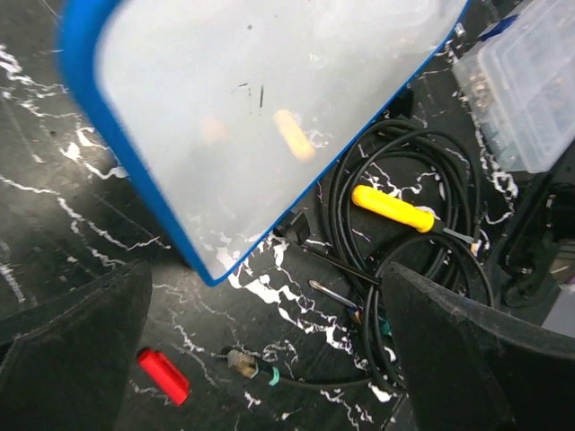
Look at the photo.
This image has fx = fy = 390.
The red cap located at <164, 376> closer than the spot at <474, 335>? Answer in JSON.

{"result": false}

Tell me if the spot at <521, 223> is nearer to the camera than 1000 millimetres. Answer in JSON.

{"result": true}

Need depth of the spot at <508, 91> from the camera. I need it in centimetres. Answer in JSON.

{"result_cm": 35.5}

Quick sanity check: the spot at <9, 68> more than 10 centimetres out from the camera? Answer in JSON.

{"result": true}

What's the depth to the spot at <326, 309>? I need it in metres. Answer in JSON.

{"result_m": 0.321}

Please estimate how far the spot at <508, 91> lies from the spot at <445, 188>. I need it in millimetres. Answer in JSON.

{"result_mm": 100}

